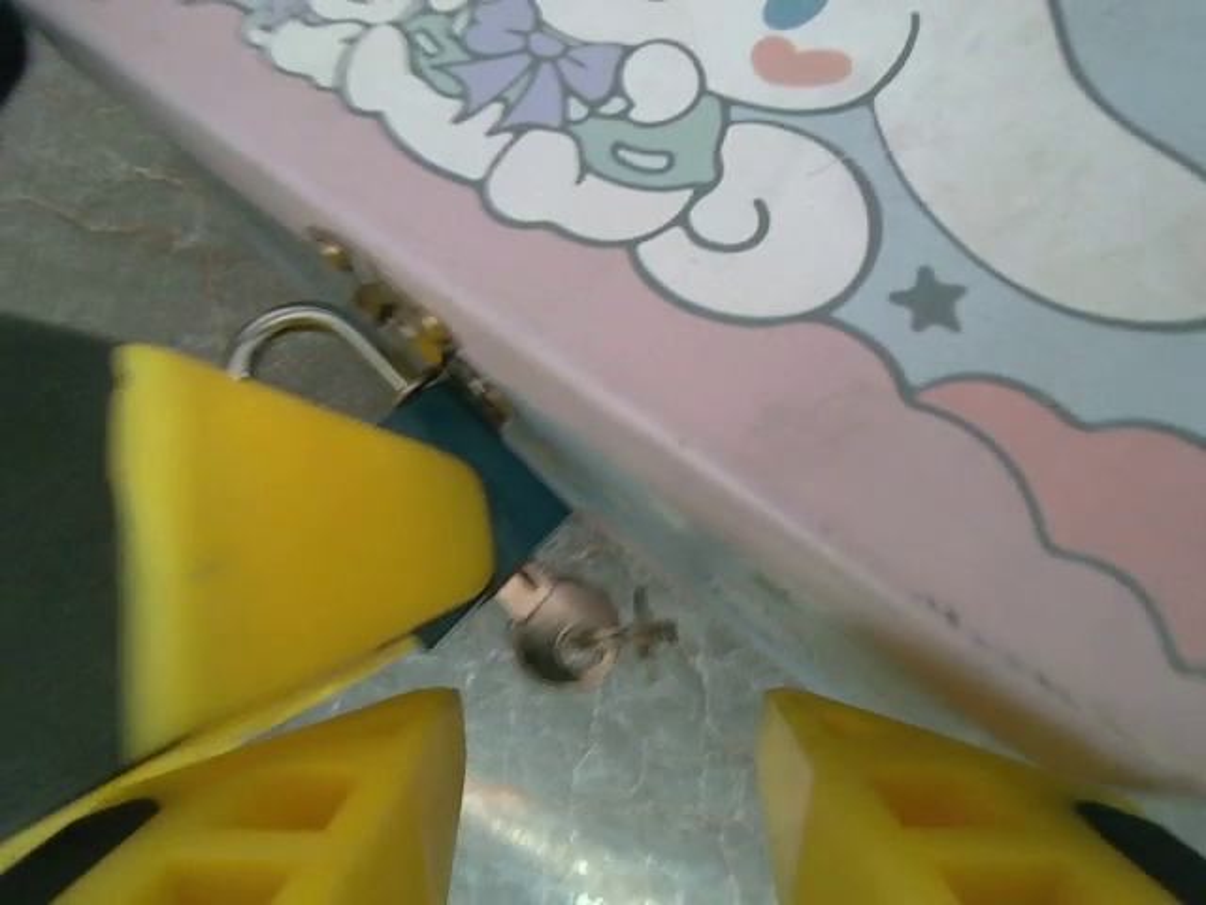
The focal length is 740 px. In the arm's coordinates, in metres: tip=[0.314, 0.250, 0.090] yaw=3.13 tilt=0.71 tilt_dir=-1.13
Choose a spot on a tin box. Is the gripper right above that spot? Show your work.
Tin box: at (848, 285)
Spot straight below the gripper: (728, 661)
Error right in the picture ≈ 0.033 m
Error up in the picture ≈ 0.042 m
Picture right, in the arm's axes = (cos(yaw), sin(yaw)) = (cos(3.13), sin(3.13)) = (-1.000, 0.012)
Picture up, in the arm's axes = (-sin(yaw), cos(yaw)) = (-0.012, -1.000)
Move = error right · picture right + error up · picture up = 0.033 · (-1.000, 0.012) + 0.042 · (-0.012, -1.000) = (-0.034, -0.042) m
Goal = tip + move = (0.314, 0.250) + (-0.034, -0.042) = (0.280, 0.208) m
Distance to move = √((-0.034)² + (-0.042)²) = 0.054 m
Lined up (within 0.02 m)? 0.054 ≥ 0.02, so no
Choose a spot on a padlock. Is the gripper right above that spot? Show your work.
Padlock: at (479, 462)
Spot straight below the gripper: (728, 661)
Error right in the picture ≈ -0.012 m
Error up in the picture ≈ 0.032 m
Picture right, in the arm's axes = (cos(yaw), sin(yaw)) = (cos(3.13), sin(3.13)) = (-1.000, 0.012)
Picture up, in the arm's axes = (-sin(yaw), cos(yaw)) = (-0.012, -1.000)
Move = error right · picture right + error up · picture up = -0.012 · (-1.000, 0.012) + 0.032 · (-0.012, -1.000) = (0.012, -0.032) m
Goal = tip + move = (0.314, 0.250) + (0.012, -0.032) = (0.326, 0.218) m
Distance to move = √(0.012² + (-0.032)²) = 0.034 m
Lined up (within 0.02 m)? 0.034 ≥ 0.02, so no
